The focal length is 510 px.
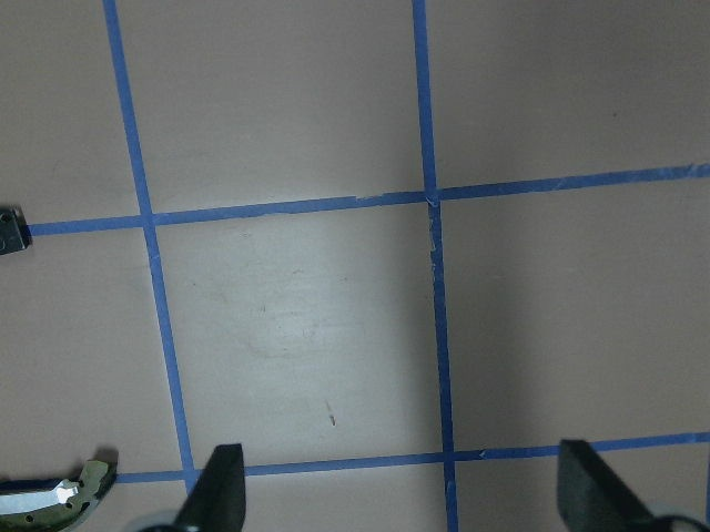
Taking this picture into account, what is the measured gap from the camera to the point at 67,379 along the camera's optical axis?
1.509 feet

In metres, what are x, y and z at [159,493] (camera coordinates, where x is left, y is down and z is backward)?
(0.189, 0.215, -0.482)

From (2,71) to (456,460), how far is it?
1.661 ft

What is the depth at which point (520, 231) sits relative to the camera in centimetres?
42.8

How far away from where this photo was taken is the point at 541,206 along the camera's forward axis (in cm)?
42.4

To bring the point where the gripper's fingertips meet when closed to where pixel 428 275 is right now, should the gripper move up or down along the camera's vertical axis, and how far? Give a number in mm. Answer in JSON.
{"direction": "up", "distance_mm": 50}

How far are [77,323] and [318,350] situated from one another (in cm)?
21.3

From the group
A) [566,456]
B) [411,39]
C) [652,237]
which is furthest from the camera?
[652,237]

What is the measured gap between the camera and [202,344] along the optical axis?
0.452 meters

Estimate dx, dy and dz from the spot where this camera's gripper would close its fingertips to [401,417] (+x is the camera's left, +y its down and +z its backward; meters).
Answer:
(-0.025, 0.079, -0.302)

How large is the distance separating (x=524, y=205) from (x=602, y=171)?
0.224ft

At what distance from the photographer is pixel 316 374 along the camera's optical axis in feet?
1.496

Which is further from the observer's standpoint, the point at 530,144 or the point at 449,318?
the point at 449,318

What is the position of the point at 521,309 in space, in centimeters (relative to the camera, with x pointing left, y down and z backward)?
(-13.9, 3.8, -44.1)

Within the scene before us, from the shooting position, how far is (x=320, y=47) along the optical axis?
1.318ft

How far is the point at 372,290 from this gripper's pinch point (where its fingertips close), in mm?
282

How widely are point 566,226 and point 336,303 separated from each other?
0.203 m

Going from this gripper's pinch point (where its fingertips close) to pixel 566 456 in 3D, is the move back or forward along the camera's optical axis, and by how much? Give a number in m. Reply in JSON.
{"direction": "back", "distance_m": 0.022}

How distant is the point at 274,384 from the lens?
0.458 metres

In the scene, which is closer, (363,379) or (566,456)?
(566,456)

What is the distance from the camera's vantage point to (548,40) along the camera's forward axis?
399 millimetres

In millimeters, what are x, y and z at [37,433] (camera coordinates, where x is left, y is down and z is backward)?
(297, 156, -471)

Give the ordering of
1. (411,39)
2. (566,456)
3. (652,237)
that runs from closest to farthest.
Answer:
(566,456)
(411,39)
(652,237)

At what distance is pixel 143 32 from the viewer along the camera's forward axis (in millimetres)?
401

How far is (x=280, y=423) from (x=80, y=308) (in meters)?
0.202

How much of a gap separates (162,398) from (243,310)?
11.3 centimetres
